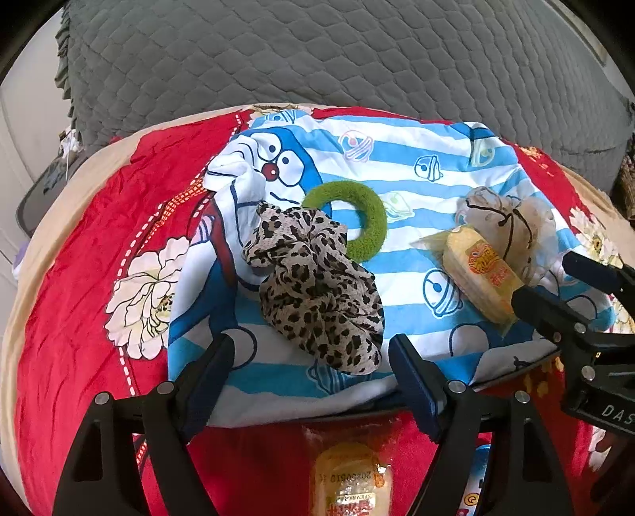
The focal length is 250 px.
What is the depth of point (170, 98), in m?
0.33
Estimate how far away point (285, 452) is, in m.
0.11
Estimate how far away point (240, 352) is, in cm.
12.3
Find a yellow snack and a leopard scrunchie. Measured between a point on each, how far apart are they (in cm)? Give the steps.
Yellow snack: pixel (483, 276), depth ≈ 13.8 cm
Leopard scrunchie: pixel (318, 298), depth ≈ 12.3 cm
Offset in the image plane ≈ 11.3 cm
Depth offset = 13.8 - 12.3 = 1.5 cm
Distance = √(offset in the image plane² + depth offset²) = √(11.3² + 1.5²) = 11.4 cm
